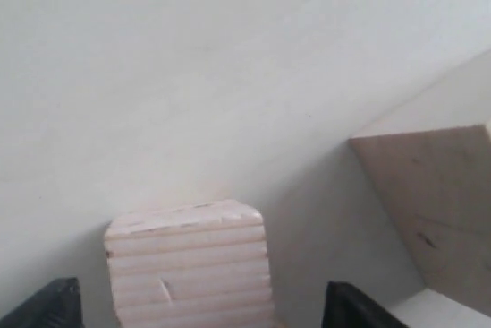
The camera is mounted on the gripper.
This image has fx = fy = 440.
1. Would you say the large pale wood cube @ [190, 277] is less than 30 mm from the gripper's fingertips?
yes
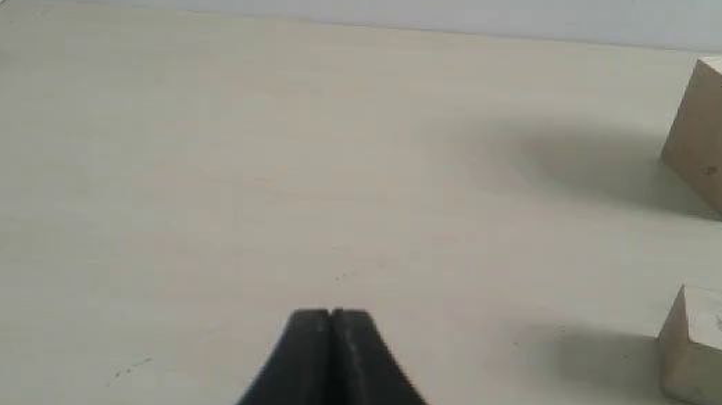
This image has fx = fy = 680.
2. Would you say the small cube @ [715, 337] is less than 100 mm from the gripper's fingertips?
no
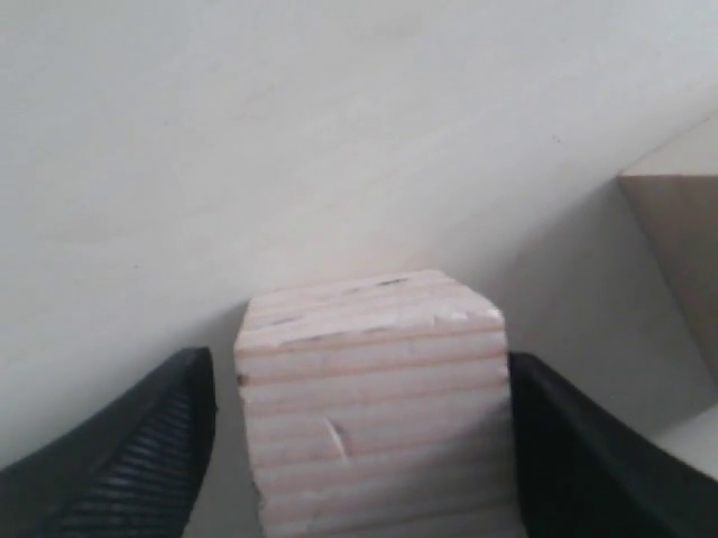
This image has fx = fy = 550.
3. Would you say the large pale wood cube @ [375, 378] is less than 9.4 mm from the gripper's fingertips?
no
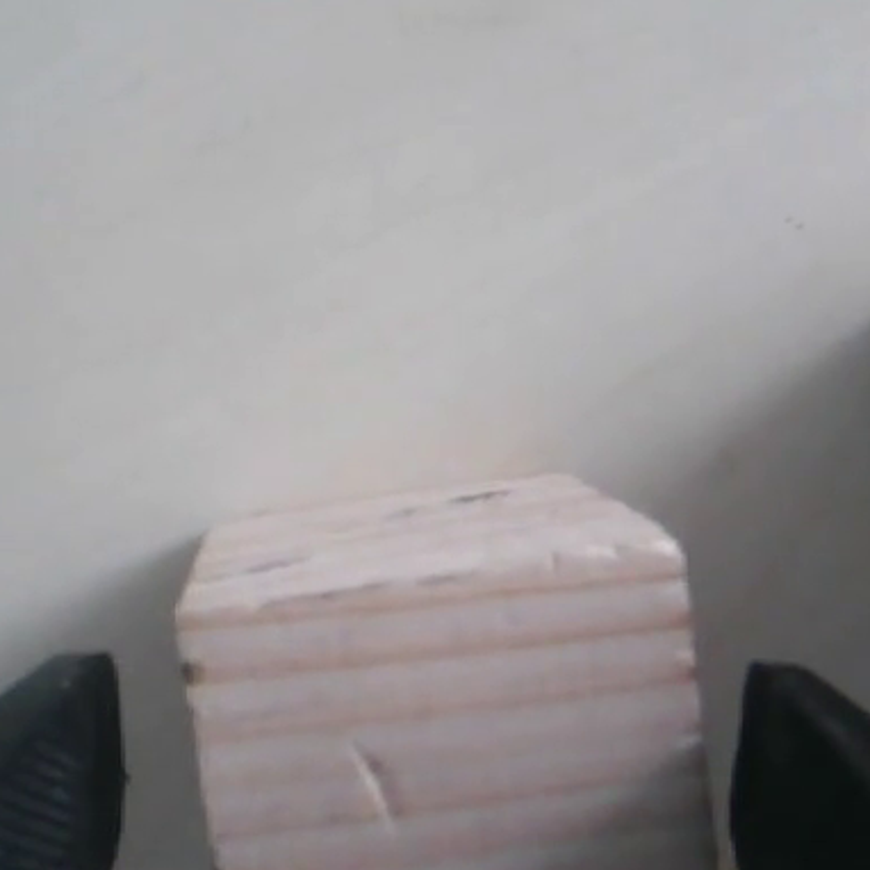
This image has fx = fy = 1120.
4. Would you say the large pale wood cube @ [442, 693] is less than 26 mm from the gripper's fingertips?
yes
